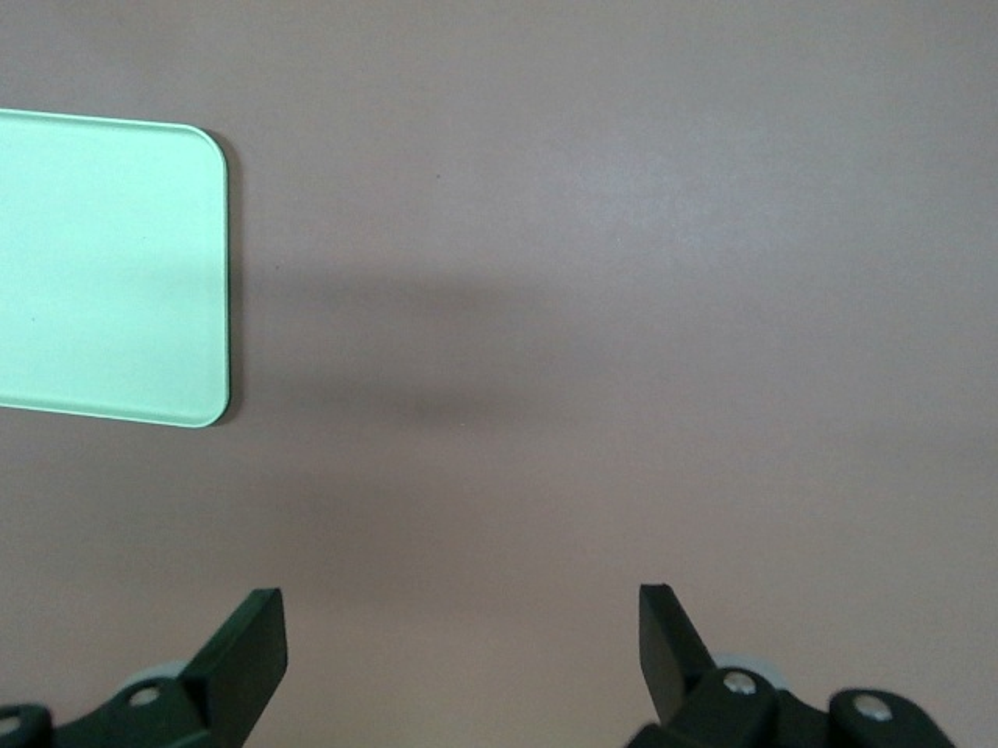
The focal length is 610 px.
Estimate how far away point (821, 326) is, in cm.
49.7
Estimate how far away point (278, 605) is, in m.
0.15
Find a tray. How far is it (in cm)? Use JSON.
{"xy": [113, 203], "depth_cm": 52.4}
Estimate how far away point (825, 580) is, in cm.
54.4
